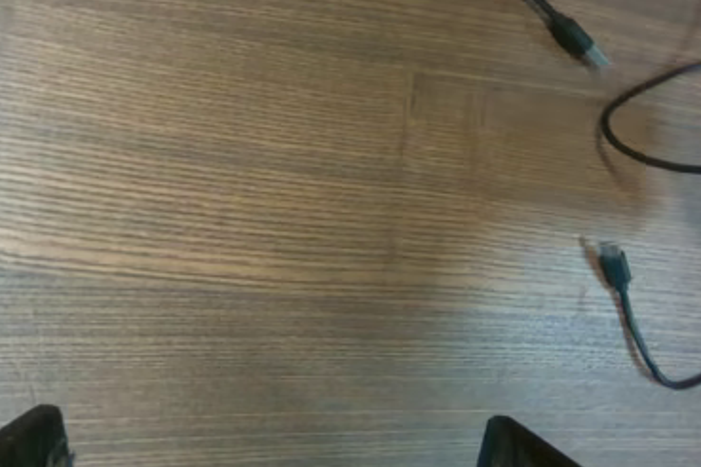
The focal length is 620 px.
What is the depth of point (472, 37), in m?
0.279
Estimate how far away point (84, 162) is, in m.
0.232
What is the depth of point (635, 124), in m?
0.305
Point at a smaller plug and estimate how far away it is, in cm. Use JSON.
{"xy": [616, 272], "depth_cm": 29.7}
